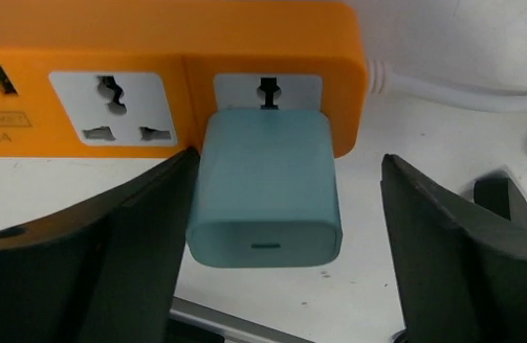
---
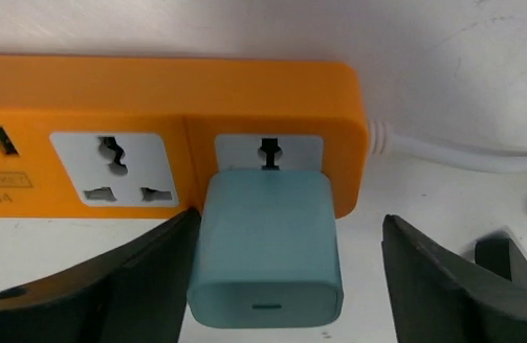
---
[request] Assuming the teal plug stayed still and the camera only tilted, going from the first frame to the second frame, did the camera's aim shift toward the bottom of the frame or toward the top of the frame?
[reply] Toward the top of the frame.
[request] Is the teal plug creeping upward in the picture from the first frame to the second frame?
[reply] No.
